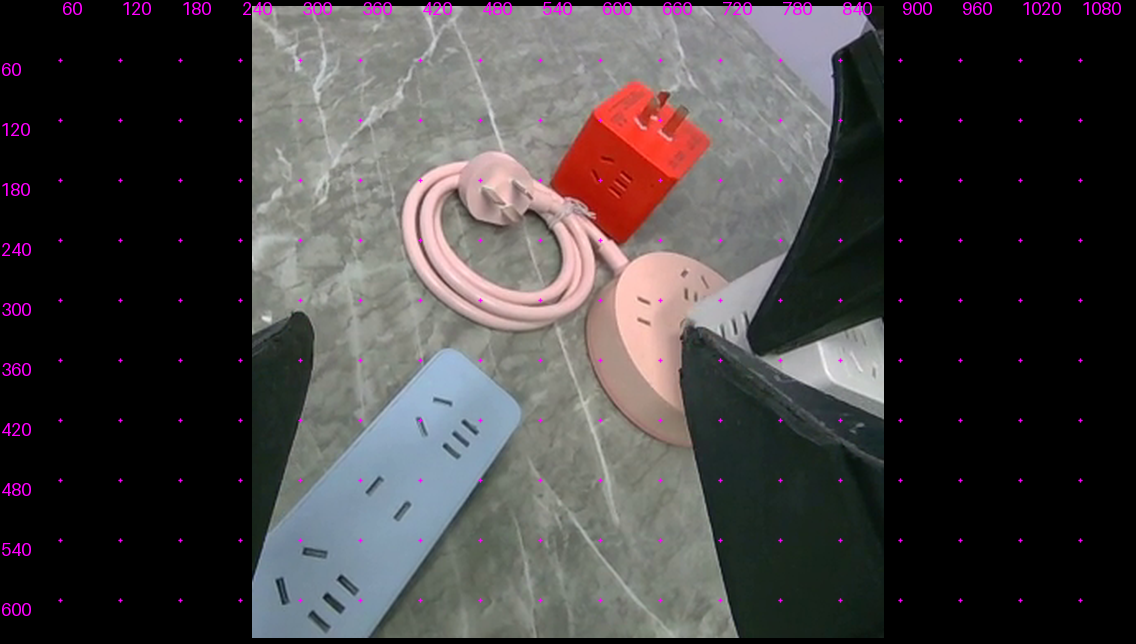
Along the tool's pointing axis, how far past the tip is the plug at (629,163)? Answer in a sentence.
Projected onto the approach axis, the distance from the fingertips to the plug at (629,163) comes to 18.1 cm.
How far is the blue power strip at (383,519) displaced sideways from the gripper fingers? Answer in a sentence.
The side offset from the fingertips to the blue power strip at (383,519) works out to 3.9 cm to the left.
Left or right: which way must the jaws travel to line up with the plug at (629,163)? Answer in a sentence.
Measured against the claw, the plug at (629,163) lies right.
